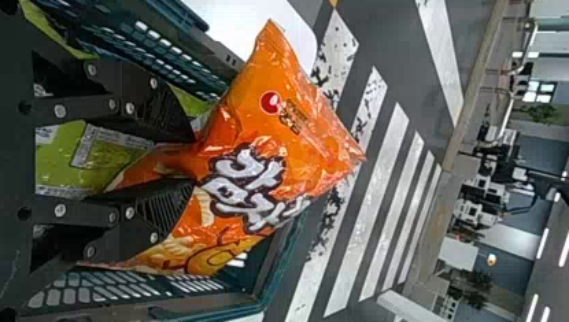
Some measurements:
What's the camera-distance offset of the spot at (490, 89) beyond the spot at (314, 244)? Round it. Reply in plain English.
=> Roughly 340 cm.
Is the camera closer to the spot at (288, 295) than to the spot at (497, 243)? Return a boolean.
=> true
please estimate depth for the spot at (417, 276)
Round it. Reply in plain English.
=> Around 615 cm.
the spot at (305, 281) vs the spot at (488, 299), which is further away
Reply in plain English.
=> My answer is the spot at (488, 299).
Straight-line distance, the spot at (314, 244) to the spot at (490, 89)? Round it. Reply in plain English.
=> approx 548 cm
